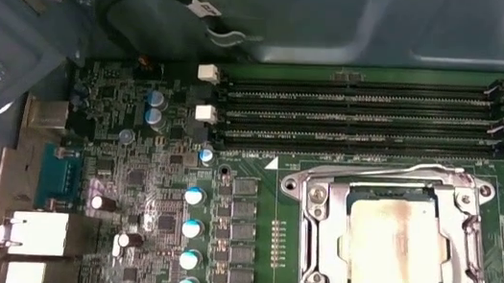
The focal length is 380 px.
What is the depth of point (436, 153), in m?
0.185
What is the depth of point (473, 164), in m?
0.186
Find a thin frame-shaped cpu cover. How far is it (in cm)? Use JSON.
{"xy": [323, 189], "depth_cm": 17.7}
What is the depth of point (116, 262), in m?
0.176
